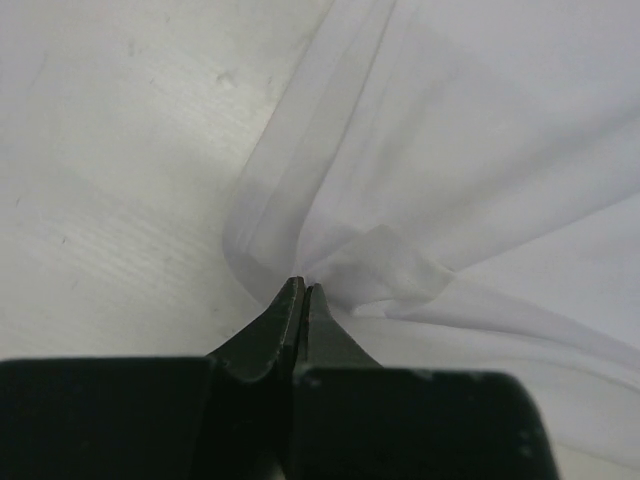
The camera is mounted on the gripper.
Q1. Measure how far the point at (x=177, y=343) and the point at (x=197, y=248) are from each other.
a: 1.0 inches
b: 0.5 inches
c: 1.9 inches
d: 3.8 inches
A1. c

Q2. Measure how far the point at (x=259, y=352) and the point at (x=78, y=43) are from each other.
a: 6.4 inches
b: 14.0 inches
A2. a

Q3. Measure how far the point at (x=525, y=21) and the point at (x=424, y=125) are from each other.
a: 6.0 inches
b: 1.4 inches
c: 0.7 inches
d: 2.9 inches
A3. d

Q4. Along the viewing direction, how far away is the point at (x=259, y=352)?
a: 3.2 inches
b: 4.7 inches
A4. a

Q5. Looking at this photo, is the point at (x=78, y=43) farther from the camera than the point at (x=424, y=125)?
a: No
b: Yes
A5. a

